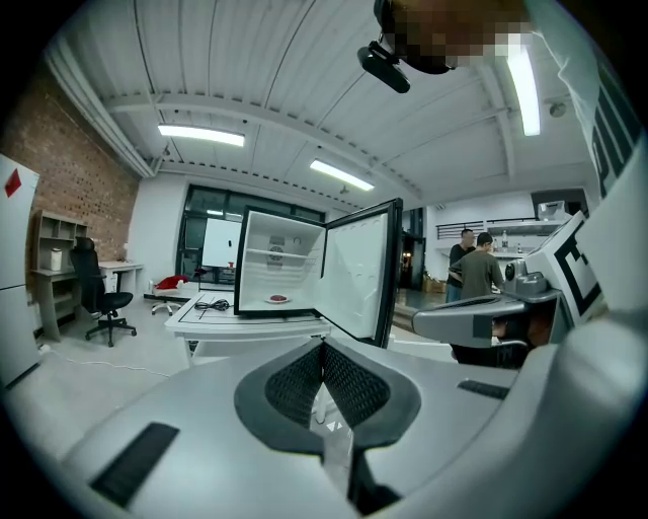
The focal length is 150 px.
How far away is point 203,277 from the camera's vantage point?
2.803 m

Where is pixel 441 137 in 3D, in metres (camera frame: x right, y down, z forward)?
(1.571, -1.591, 1.388)

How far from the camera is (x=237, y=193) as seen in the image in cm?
306.7

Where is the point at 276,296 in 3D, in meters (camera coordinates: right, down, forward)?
(-0.238, 0.201, 0.767)

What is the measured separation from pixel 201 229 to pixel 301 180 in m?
2.439

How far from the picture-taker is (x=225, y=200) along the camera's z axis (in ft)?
9.718

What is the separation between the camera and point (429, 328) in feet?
0.430

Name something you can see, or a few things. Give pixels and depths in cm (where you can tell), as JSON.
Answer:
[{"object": "fridge", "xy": [273, 252], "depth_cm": 76.1}, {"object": "coiled black cord", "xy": [215, 305]}]

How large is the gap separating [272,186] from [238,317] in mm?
3229

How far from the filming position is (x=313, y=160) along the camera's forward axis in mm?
1938

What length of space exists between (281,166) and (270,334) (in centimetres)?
296.5

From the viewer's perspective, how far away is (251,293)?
0.704 meters

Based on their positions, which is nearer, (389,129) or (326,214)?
(389,129)

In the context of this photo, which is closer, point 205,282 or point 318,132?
point 318,132

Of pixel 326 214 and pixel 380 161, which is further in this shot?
pixel 326 214

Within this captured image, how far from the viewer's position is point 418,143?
1.632 meters

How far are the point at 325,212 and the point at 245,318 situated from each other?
12.324 ft

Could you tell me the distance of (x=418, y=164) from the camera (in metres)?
2.071
